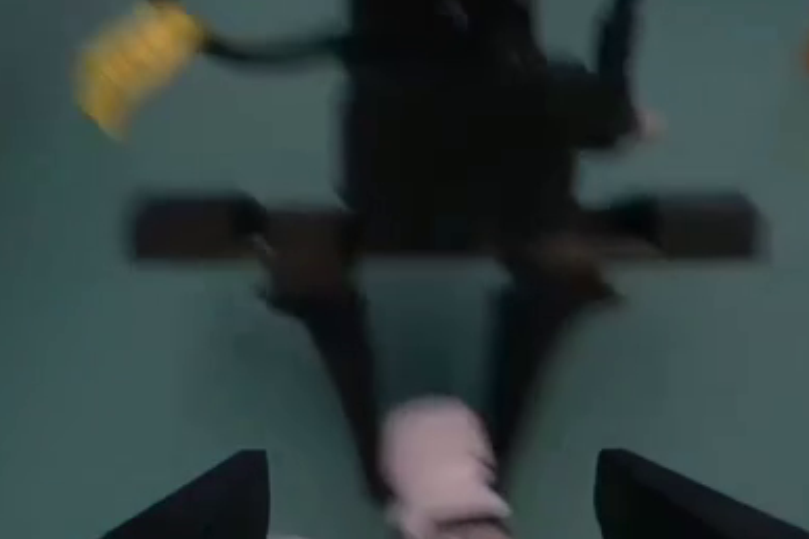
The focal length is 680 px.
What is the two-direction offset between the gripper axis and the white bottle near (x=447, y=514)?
right: 1.2 centimetres, down: 5.6 centimetres
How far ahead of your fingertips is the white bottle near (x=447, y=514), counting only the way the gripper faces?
7.9 centimetres
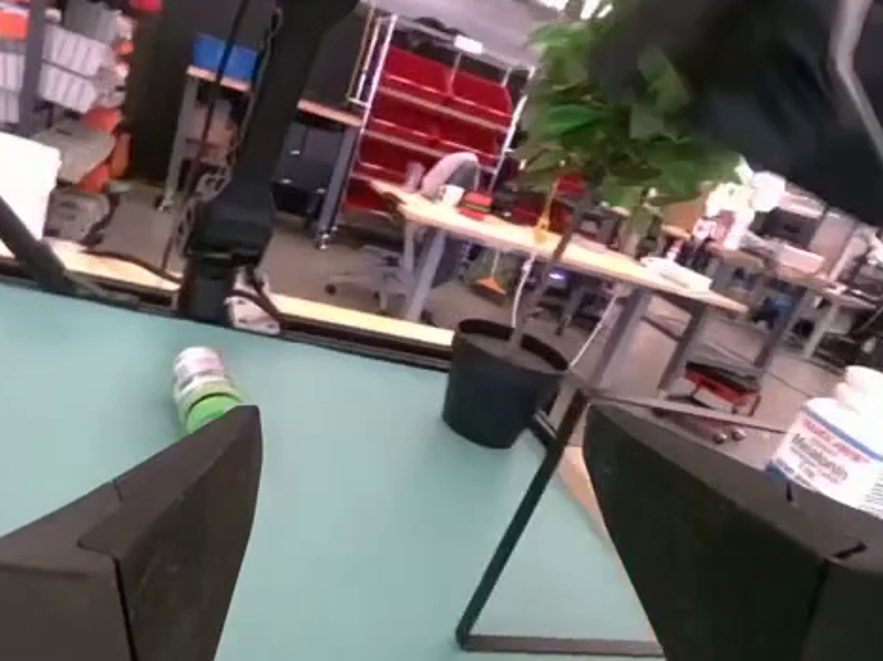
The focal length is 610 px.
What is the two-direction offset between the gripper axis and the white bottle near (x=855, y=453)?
right: 22.4 centimetres, down: 10.4 centimetres
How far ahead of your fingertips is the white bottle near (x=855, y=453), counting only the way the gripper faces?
15.3 centimetres
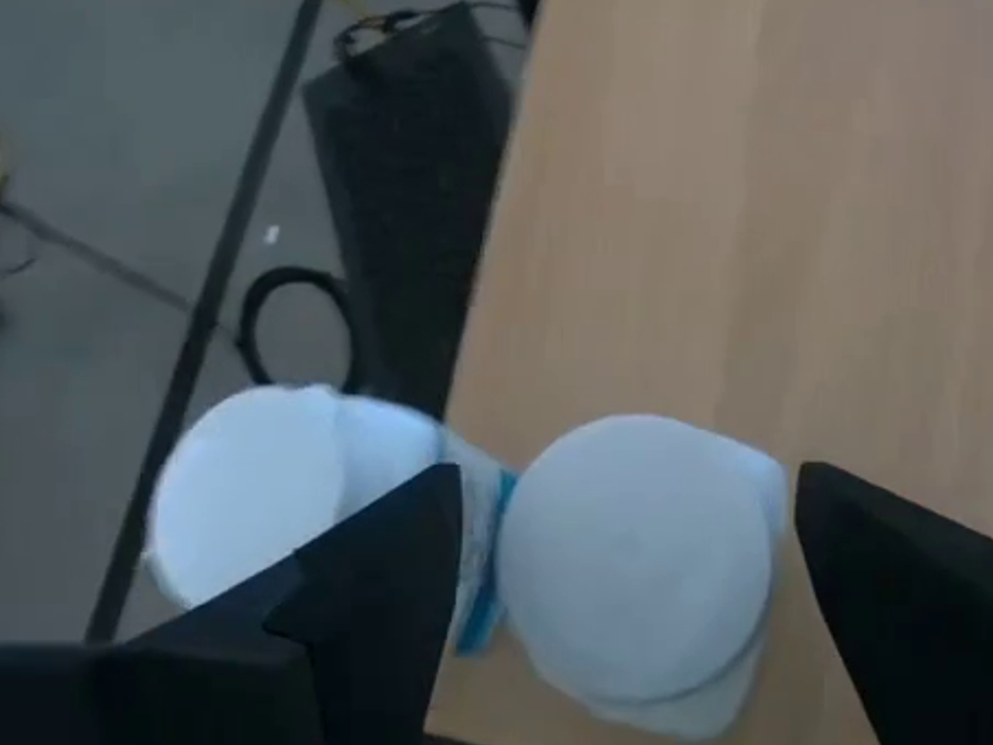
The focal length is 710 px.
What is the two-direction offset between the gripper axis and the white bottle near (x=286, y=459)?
left: 5.4 centimetres, up: 0.5 centimetres
